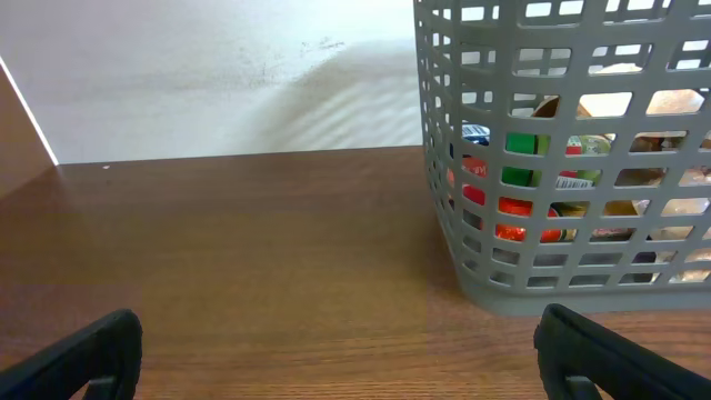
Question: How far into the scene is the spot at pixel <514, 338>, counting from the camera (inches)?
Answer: 11.3 inches

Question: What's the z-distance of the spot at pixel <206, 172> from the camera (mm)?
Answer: 585 millimetres

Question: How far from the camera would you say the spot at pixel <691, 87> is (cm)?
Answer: 18.1 centimetres

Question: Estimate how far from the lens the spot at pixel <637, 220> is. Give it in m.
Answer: 0.237 metres

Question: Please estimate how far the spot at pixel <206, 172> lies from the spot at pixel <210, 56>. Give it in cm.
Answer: 18.2 centimetres

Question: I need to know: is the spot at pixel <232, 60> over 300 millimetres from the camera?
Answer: Yes

